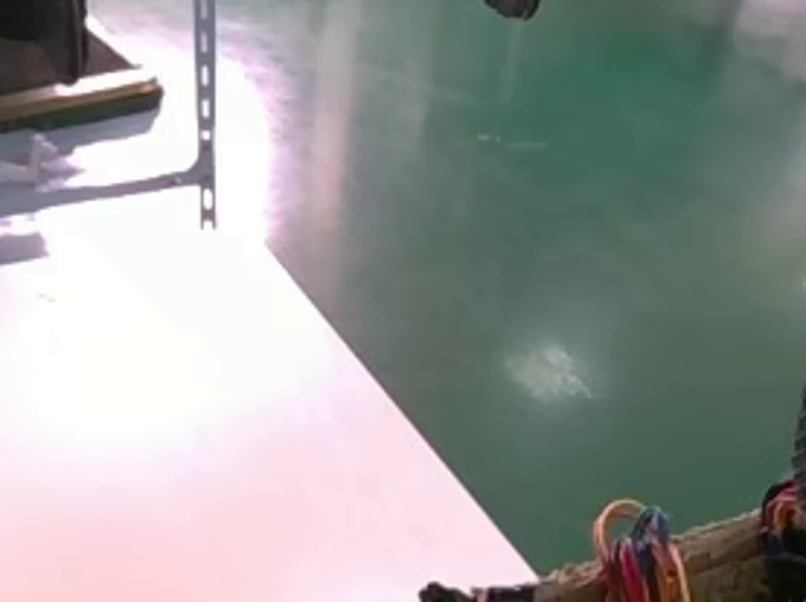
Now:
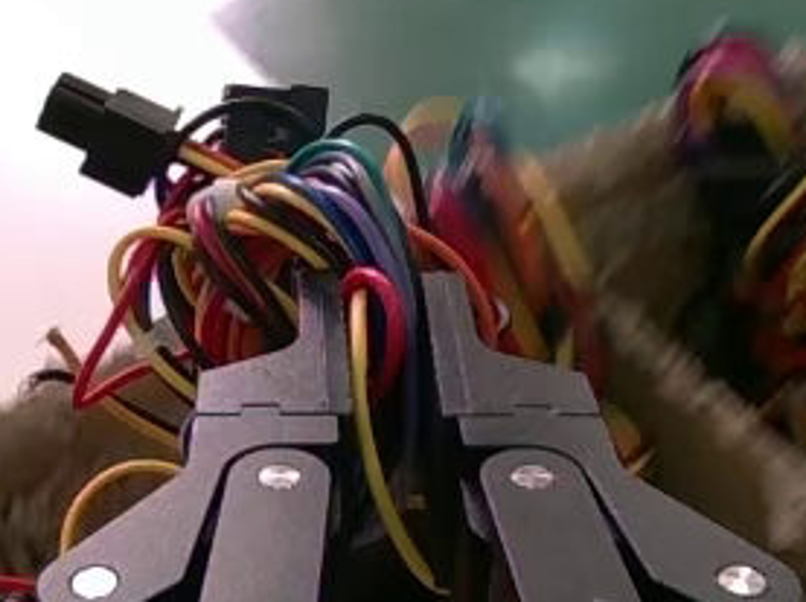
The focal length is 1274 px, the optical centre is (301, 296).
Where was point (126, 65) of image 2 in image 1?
[273, 356]
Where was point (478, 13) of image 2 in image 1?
[508, 323]
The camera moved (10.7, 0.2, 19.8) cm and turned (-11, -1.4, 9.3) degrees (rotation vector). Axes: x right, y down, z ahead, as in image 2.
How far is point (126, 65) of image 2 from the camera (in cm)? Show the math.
In image 1: (273, 356)
Lens distortion: small
Without the rotation = (273, 356) rotated by (11, 1.4, -9.3) degrees = (294, 112)
Shift in x = 294 - 126 = 168 px
Pixels from centre = 294 - 301 = -7 px
Depth = (focal length × move right - pixels from centre × move ahead) / shift = (1274 × 10.7 - (-7) × 19.8) / 168 = (13631.8 - (-138.6)) / 168 = 13770.4 / 168 = 82.0 cm
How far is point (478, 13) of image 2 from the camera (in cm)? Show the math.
In image 1: (508, 323)
Lens distortion: small
Without the rotation = (508, 323) rotated by (11, 1.4, -9.3) degrees = (525, 39)
Shift in x = 525 - 478 = 47 px
Pixels from centre = 525 - 301 = 224 px
Depth = (focal length × move right - pixels from centre × move ahead) / shift = (1274 × 10.7 - 224 × 19.8) / 47 = (13631.8 - 4435.2) / 47 = 9196.6 / 47 = 195.7 cm
